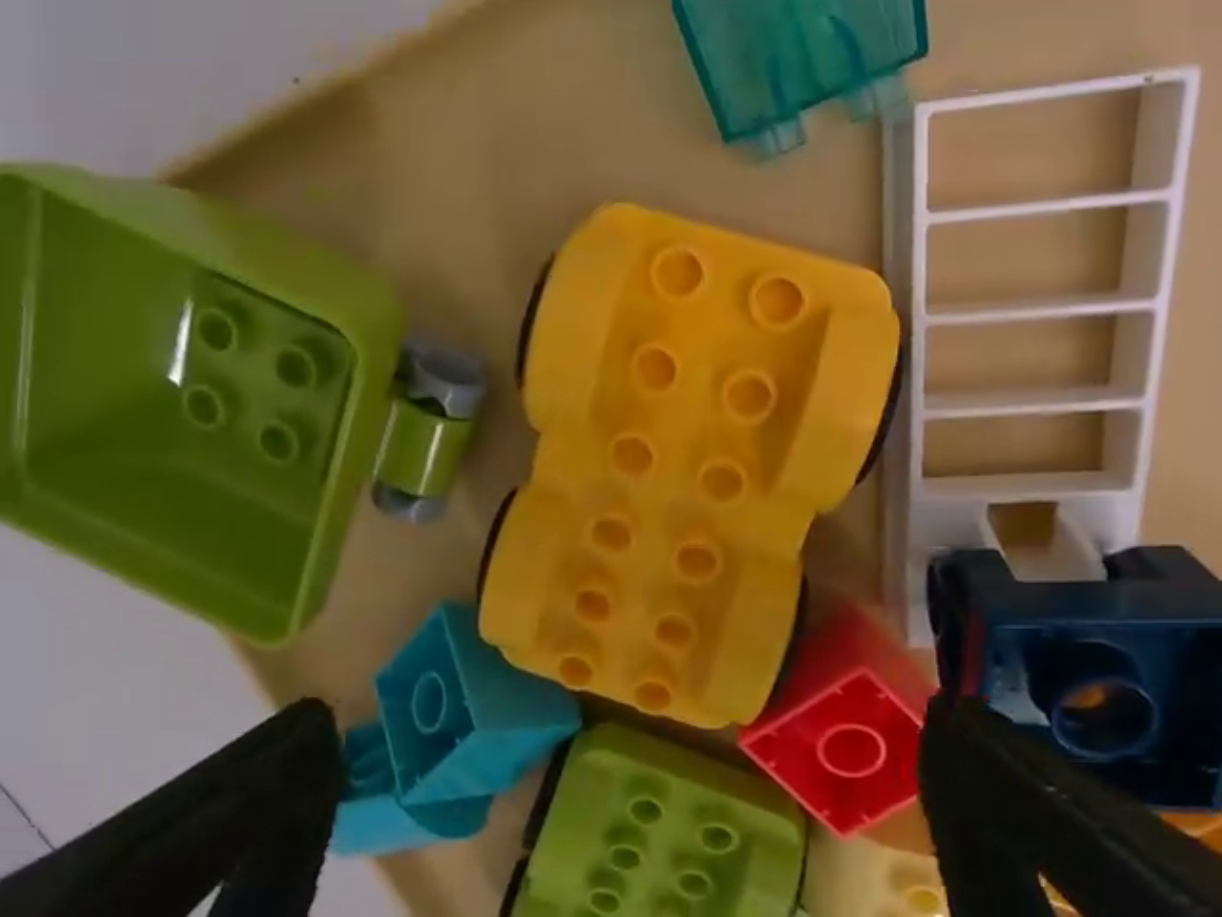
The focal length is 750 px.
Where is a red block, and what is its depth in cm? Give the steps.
Location: (841, 721)
Endpoints: (790, 792), (913, 658)
Size in pixels = √((913 − 790)² + (792 − 658)²) = 182 px
True size ≈ 3.6 cm
Distance from the camera = focal length × true size ÷ size in pixels = 750 × 3.6 ÷ 182 = 14.8 cm
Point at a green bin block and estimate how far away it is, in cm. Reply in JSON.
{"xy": [191, 402], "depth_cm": 13.7}
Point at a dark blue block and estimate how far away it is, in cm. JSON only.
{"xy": [1096, 669], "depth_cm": 10.1}
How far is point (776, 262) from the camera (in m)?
0.115
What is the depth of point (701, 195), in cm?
13.6
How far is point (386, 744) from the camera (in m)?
0.180
